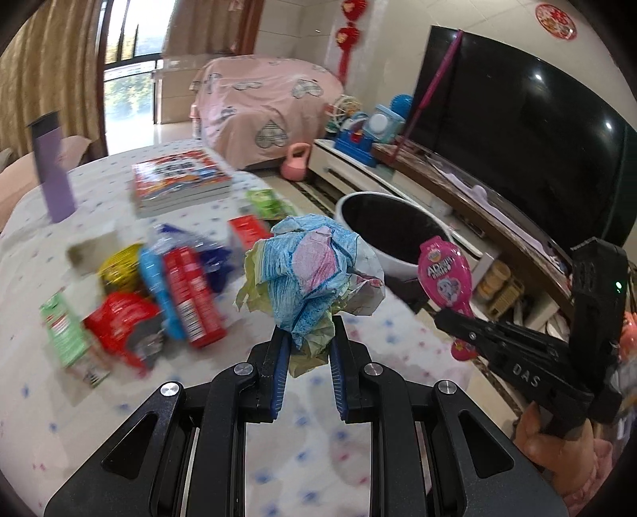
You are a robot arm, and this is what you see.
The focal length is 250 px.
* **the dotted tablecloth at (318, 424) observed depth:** 165 mm
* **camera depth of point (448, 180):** 898 mm
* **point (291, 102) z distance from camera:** 1275 mm
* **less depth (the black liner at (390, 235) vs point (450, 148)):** the black liner at (390, 235)
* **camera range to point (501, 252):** 755 mm
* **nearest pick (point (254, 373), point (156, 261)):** point (254, 373)
